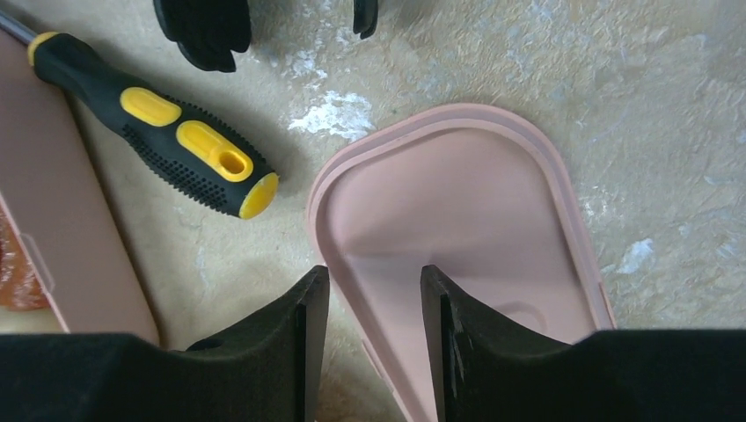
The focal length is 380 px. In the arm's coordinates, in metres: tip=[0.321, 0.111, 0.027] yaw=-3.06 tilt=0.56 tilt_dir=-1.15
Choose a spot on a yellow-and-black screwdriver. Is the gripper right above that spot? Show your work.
Yellow-and-black screwdriver: at (190, 149)
Spot straight below the gripper: (380, 272)
Gap right in the image ≈ -0.057 m
Gap up in the image ≈ 0.054 m
Image right, in the arm's axes = (cos(yaw), sin(yaw)) = (cos(-3.06), sin(-3.06)) = (-0.997, -0.082)
Image up, in the arm's axes = (-sin(yaw), cos(yaw)) = (0.082, -0.997)
Move = gap right × image right + gap up × image up = -0.057 × (-0.997, -0.082) + 0.054 × (0.082, -0.997) = (0.061, -0.049) m
New position = tip + move = (0.321, 0.111) + (0.061, -0.049) = (0.382, 0.062) m
Distance to move = √(0.061² + (-0.049)²) = 0.078 m
Lined up (within 0.02 m)? 0.078 ≥ 0.02, so no
